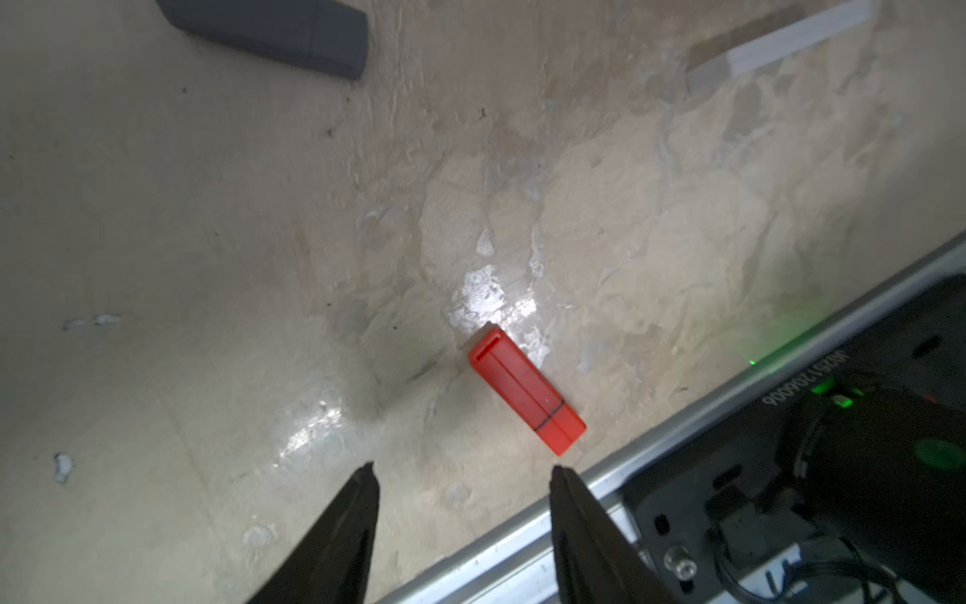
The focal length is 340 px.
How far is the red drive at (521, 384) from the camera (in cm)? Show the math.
Actual span ≈ 5.4 cm
Opposite edges: (481, 341), (575, 440)
Apparent span = √((575 − 481)² + (440 − 341)²) = 137 px
Depth = focal length × actual span / apparent span = 340 × 5.4 / 137 = 13.4 cm
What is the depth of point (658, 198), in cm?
13.0
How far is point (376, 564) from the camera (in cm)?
13.6
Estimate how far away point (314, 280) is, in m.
0.114
